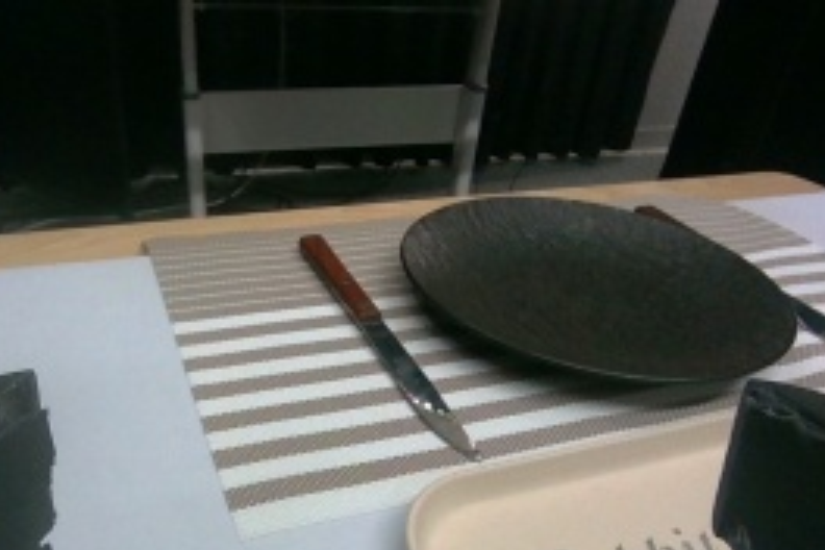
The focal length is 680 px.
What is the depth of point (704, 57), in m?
1.40
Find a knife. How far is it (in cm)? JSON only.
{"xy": [417, 389], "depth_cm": 31.4}
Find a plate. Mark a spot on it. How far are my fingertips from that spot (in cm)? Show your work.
Where the fingertips would meet: at (376, 421), depth ≈ 11.4 cm
Plate: at (582, 285), depth ≈ 39.2 cm
Forward = object depth − fingertip depth = 39.2 − 11.4 = 27.8 cm
Right of the fingertips ≈ 14.3 cm
Down from the fingertips ≈ -6.0 cm
Distance = √(forward² + right² + down²) = √(27.8² + 14.3² + (-6.0)²) = 31.8 cm
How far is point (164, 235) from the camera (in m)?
0.48
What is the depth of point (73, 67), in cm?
151.7
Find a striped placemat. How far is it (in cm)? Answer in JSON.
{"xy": [326, 448], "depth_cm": 28.1}
